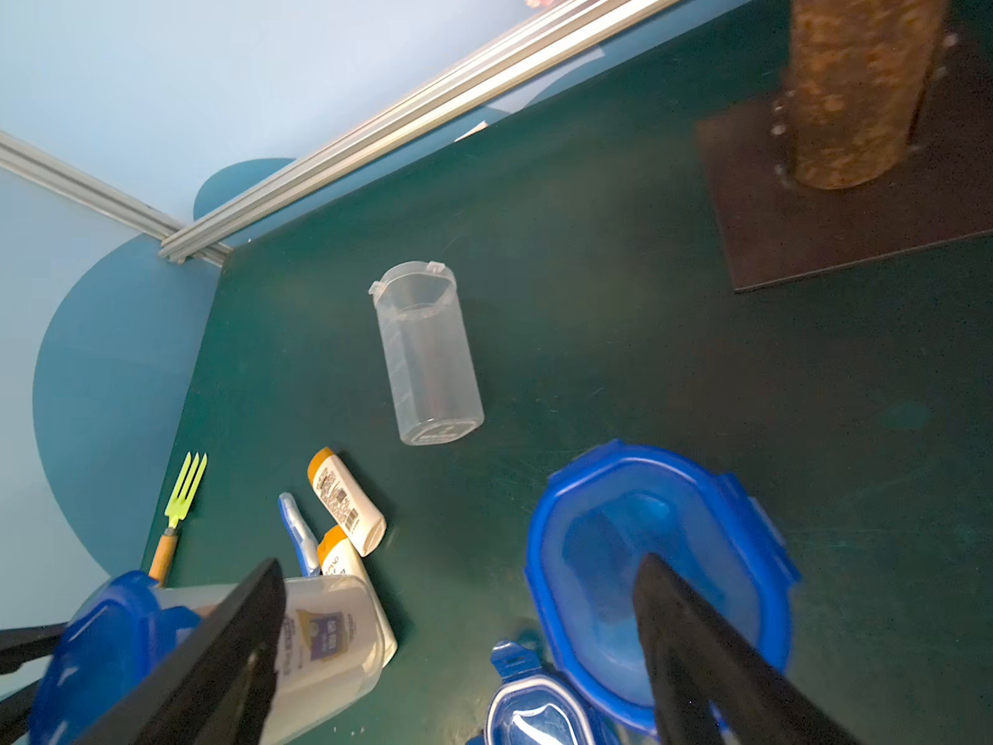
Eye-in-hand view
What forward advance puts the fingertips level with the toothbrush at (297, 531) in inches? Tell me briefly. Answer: Estimated 10.2 inches.
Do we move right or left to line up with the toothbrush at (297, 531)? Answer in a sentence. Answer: It's left for the toothbrush at (297, 531).
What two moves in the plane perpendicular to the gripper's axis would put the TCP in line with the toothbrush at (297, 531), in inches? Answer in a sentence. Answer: It's 6.6 inches to the left and 11.0 inches down.
